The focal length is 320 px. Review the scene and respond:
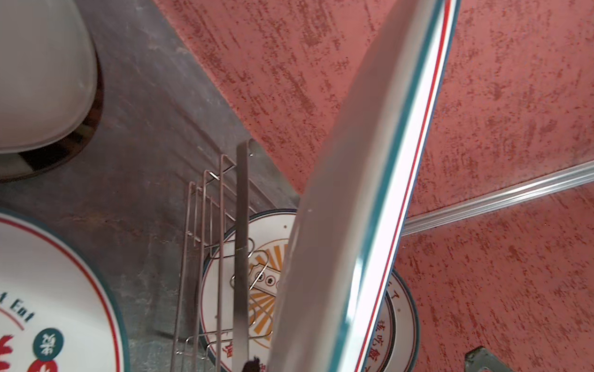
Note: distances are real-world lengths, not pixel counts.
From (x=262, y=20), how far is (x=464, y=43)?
1.139ft

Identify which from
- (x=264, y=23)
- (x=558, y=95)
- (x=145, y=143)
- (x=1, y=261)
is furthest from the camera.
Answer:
(x=558, y=95)

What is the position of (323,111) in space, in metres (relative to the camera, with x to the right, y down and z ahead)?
(0.051, -0.141, 0.660)

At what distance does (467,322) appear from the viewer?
79.9 centimetres

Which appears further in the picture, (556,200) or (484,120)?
(556,200)

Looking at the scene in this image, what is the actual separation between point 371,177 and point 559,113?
85.2 cm

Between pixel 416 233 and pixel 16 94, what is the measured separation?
963 mm

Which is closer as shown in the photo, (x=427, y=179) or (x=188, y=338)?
(x=188, y=338)

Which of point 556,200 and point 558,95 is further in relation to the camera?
point 556,200

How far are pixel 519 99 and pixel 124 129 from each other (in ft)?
2.381

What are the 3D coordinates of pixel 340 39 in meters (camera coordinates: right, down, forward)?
(0.071, -0.231, 0.554)

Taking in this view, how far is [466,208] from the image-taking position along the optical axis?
3.049 ft

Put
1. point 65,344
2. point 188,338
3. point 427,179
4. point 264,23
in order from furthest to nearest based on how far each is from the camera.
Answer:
point 427,179, point 264,23, point 188,338, point 65,344

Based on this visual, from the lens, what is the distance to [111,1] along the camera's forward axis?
36.8cm

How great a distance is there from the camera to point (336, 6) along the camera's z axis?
515 mm

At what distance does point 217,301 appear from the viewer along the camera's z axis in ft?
1.074

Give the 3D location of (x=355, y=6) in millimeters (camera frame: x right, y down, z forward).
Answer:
(89, -263, 518)

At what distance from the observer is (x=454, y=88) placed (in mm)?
645

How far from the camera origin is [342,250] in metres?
0.064

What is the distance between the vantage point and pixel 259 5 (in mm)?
505

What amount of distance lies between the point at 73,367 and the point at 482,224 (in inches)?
38.08

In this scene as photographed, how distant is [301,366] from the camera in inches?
2.43

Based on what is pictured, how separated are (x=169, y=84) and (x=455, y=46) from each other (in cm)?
48.3
